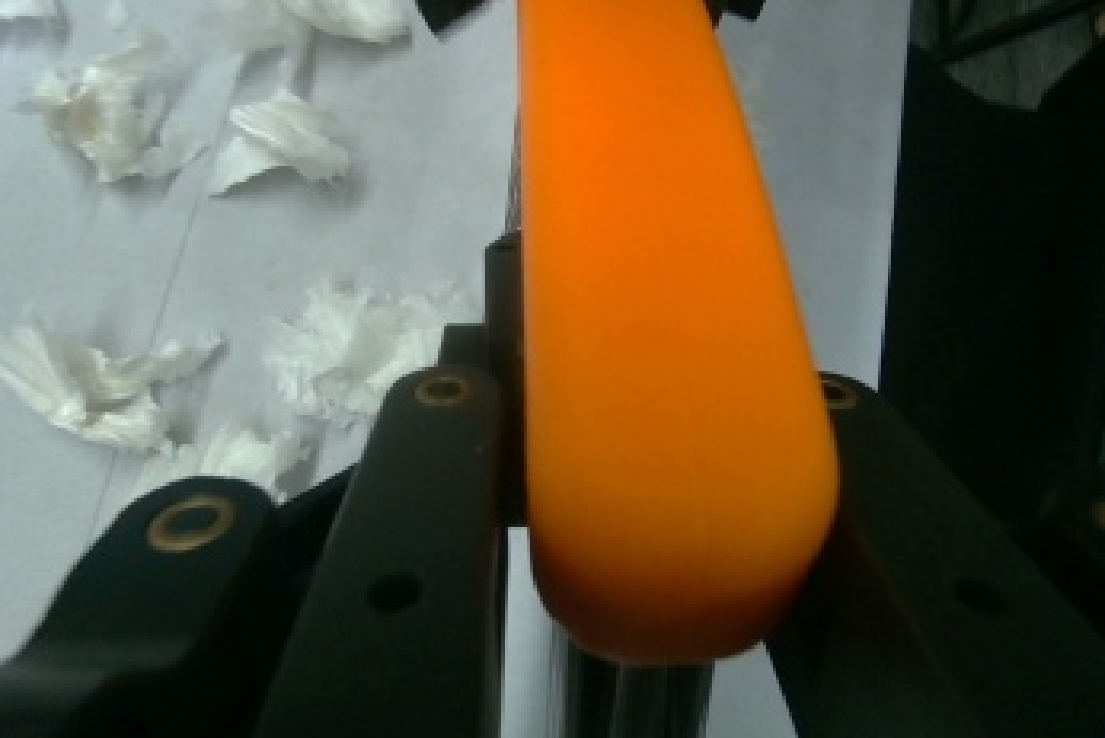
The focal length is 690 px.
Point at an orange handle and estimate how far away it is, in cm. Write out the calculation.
Position in the image: (678, 429)
Edges: (524, 319), (796, 313)
Apparent size = sqrt((796 - 524)^2 + (319 - 313)^2) = 272 px
Physical size ≈ 2.8 cm
Depth = focal length * physical size / apparent size = 690 * 2.8 / 272 = 7.1 cm
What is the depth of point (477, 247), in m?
0.194
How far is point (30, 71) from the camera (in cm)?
18.8
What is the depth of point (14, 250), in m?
0.179
